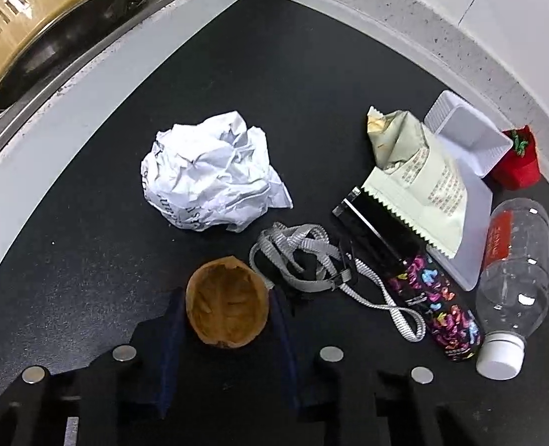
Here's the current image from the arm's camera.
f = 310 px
black countertop in view - Y.
the grey strap camera range - 16 cm.
range to the crumpled white paper ball - 11 cm.
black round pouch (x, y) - Not in this picture.
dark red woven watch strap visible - N.
